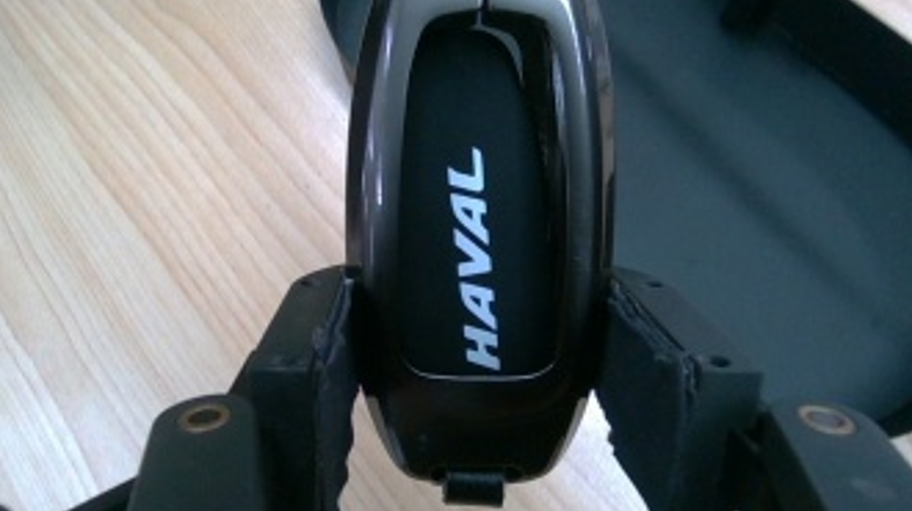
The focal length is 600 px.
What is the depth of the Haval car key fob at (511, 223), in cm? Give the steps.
Real span ≈ 3.9 cm
Opposite edges: (349, 223), (609, 223)
Span in pixels = 609 - 349 = 260 px
Depth = focal length · real span / span in pixels = 600 · 3.9 / 260 = 9.0 cm
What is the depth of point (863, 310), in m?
0.217
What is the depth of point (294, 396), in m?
0.070
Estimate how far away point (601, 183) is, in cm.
8.8
